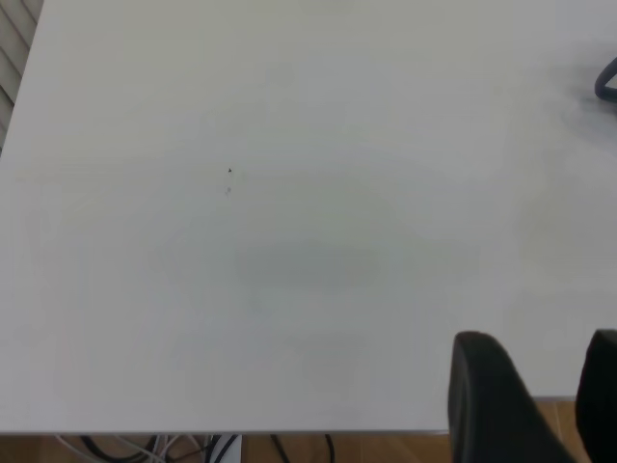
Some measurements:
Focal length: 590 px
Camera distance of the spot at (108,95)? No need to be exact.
59 cm
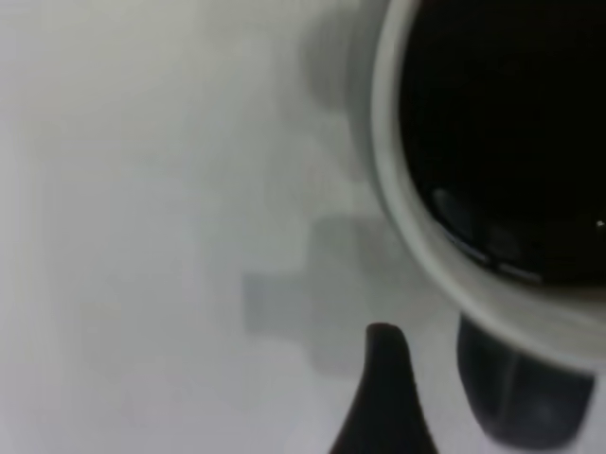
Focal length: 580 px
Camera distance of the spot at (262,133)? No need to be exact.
19 cm
